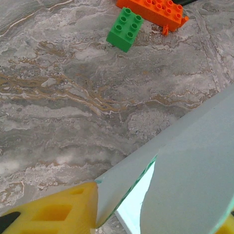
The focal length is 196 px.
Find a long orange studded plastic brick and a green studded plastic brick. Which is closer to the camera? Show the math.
Long orange studded plastic brick: pixel (154, 11), depth ≈ 27.1 cm
Green studded plastic brick: pixel (127, 29), depth ≈ 24.5 cm
Comparison: 24.5 < 27.1
Closer: green studded plastic brick
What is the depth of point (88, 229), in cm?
7.1
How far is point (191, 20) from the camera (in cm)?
32.4
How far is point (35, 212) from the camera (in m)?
0.064
